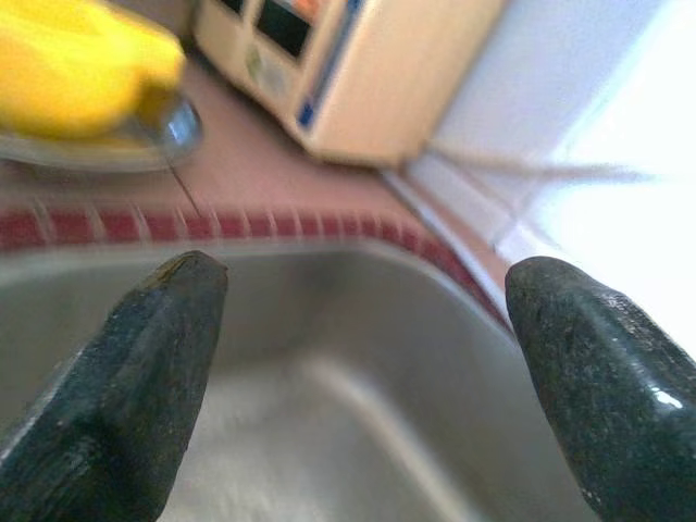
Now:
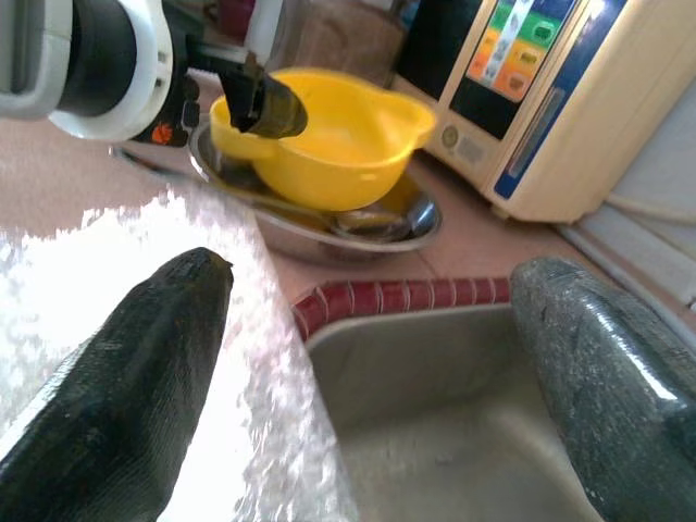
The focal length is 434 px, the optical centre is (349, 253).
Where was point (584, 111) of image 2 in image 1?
[375, 31]
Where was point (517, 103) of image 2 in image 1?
[311, 25]
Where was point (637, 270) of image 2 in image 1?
[454, 215]
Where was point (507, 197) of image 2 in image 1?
[310, 131]
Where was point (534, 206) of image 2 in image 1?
[337, 141]
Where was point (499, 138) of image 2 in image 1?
[298, 65]
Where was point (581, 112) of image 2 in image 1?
[372, 32]
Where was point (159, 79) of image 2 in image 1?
out of view
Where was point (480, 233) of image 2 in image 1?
[279, 170]
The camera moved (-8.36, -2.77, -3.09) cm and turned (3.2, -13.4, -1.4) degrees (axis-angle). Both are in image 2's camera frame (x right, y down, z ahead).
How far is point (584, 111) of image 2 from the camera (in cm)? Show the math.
Match in image 1: (375, 31)
Lens distortion: small
Without the rotation = (375, 31) rotated by (-3.2, 13.4, 1.4) degrees = (483, 54)
Disparity in x = 483 − 584 = -101 px
Pixels from centre = 483 − 349 = 134 px
Depth = (focal length × move right − pixels from centre × move ahead) ÷ disparity = (434 × (-8.36) − 134 × (-3.09)) ÷ (-101) = (-3628.24 − (-414.06)) ÷ (-101) = -3214.18 ÷ (-101) = 31.8 cm
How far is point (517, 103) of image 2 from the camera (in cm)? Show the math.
Match in image 1: (311, 25)
Lens distortion: small
Without the rotation = (311, 25) rotated by (-3.2, 13.4, 1.4) degrees = (418, 54)
Disparity in x = 418 − 517 = -99 px
Pixels from centre = 418 − 349 = 69 px
Depth = (focal length × move right − pixels from centre × move ahead) ÷ disparity = (434 × (-8.36) − 69 × (-3.09)) ÷ (-99) = (-3628.24 − (-213.21)) ÷ (-99) = -3415.03 ÷ (-99) = 34.5 cm
